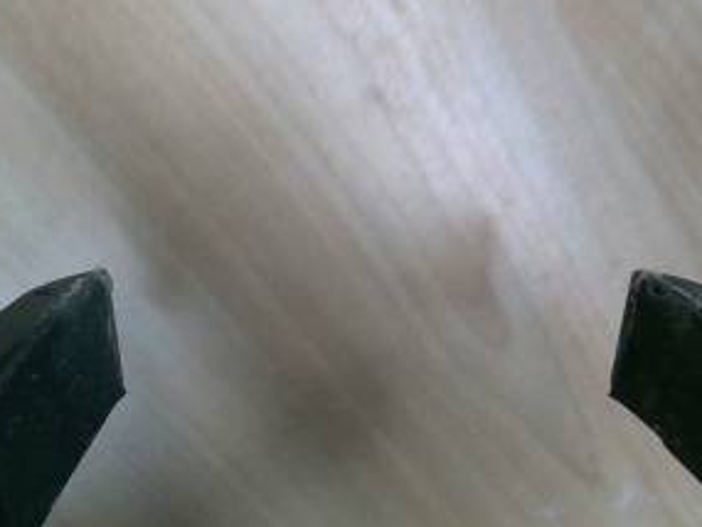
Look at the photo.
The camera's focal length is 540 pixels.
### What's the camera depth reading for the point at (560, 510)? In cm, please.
13.8

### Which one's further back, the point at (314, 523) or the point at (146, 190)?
point at (314, 523)

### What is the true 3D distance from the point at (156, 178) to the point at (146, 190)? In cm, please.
0.3

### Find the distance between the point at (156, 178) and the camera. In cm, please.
10.5

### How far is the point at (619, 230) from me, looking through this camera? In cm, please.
12.3

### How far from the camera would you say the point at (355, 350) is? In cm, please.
12.0

